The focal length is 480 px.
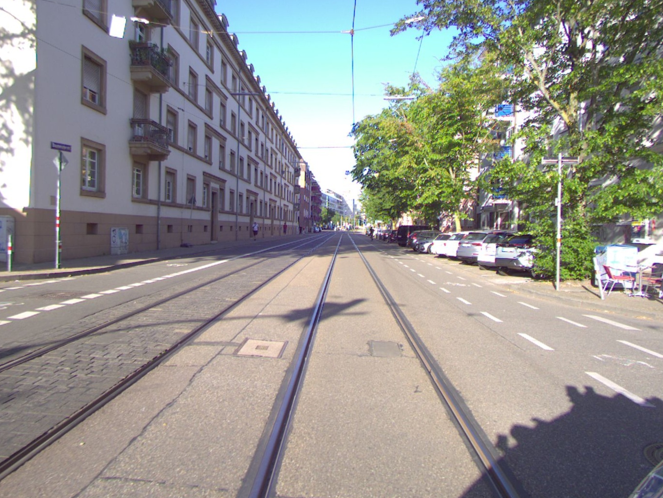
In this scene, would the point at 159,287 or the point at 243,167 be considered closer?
the point at 159,287

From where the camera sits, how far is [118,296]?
9.08 metres

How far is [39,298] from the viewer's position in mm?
8537

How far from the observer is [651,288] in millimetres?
13222

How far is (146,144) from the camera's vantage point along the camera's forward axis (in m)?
20.2

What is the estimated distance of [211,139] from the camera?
1301 inches

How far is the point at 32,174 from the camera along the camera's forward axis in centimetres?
1386

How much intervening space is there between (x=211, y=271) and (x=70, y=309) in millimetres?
6888

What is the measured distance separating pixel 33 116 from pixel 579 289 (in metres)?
16.1

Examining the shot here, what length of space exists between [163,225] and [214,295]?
16.2 metres

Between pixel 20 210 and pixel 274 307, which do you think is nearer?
pixel 274 307

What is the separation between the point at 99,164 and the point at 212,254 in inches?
265

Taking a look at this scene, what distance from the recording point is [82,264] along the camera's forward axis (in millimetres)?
14302

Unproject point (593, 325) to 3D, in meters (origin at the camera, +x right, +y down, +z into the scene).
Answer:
(4.31, 1.20, 8.48)

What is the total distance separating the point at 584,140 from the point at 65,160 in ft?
51.8

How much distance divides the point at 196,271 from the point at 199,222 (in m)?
17.2

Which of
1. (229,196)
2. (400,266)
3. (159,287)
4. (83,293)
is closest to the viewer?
(83,293)

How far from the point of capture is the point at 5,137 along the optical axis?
45.3 feet

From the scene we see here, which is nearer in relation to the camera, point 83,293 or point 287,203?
point 83,293

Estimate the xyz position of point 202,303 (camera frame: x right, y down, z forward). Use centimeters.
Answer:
(-238, 97, 863)

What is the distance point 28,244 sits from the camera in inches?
549

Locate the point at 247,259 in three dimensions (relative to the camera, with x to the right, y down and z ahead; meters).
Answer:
(-3.56, 0.43, 19.90)

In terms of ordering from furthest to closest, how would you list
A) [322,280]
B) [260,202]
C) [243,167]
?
[260,202]
[243,167]
[322,280]
